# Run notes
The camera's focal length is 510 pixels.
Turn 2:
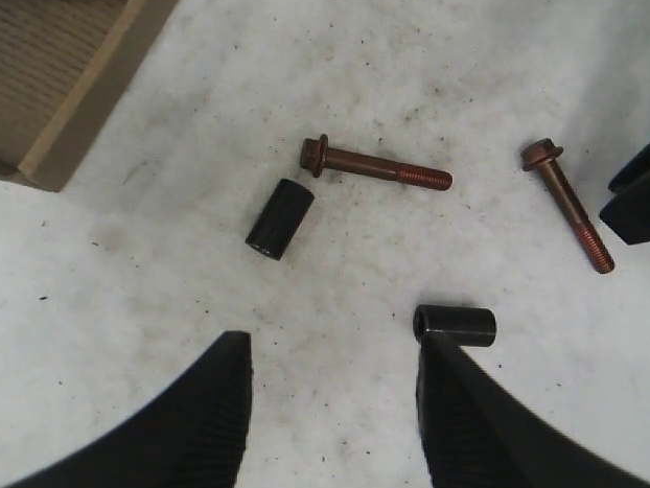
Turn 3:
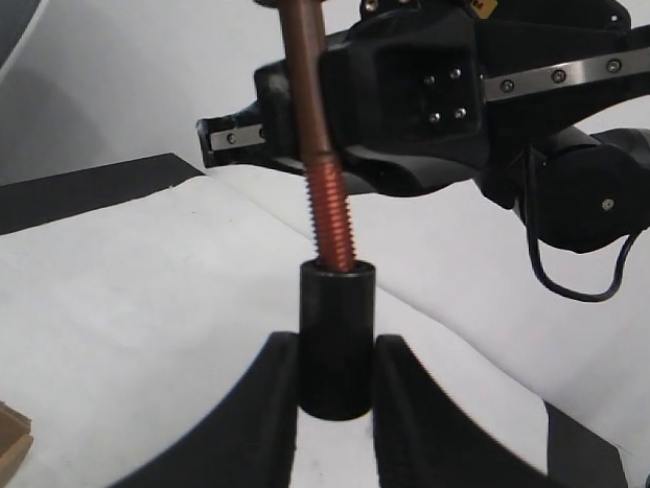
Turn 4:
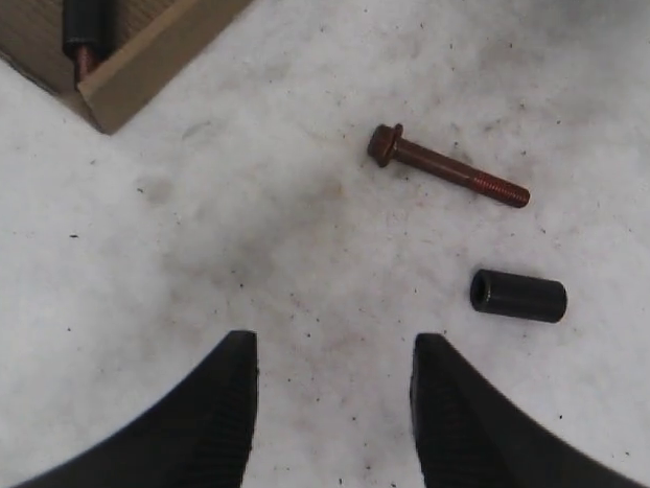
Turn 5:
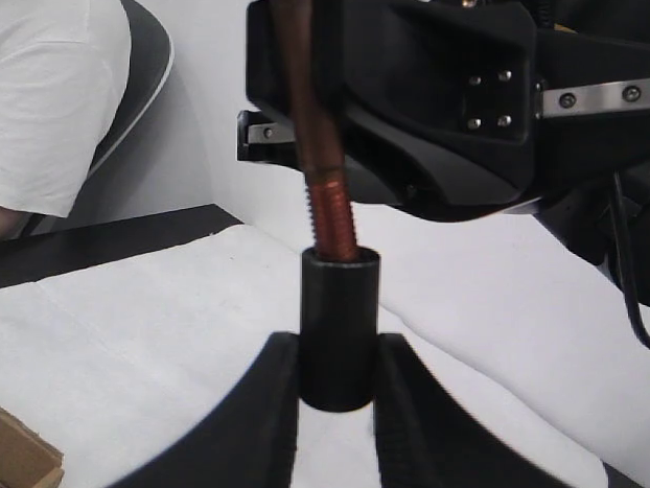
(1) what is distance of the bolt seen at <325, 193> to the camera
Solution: Estimated at 10.2cm.
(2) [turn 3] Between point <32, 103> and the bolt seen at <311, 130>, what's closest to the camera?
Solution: That would be the bolt seen at <311, 130>.
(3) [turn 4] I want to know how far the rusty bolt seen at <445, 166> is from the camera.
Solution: Maybe 21.9cm.
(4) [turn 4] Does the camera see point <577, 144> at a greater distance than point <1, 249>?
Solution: Yes.
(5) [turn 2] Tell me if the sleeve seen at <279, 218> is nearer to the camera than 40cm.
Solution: Yes.
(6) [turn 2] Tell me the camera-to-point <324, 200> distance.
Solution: I'd say 24.2cm.
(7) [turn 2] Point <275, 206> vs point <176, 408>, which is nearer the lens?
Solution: The closer one is point <176, 408>.
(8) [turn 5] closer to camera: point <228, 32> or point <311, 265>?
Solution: Point <311, 265> is the nearer one.
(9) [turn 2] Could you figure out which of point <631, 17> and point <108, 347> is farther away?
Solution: Point <631, 17> is further away.
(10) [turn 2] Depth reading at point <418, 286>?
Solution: I'd estimate 24.7cm.
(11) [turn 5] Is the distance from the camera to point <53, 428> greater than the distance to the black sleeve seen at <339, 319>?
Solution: Yes.
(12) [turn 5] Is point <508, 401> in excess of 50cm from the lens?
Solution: Yes.
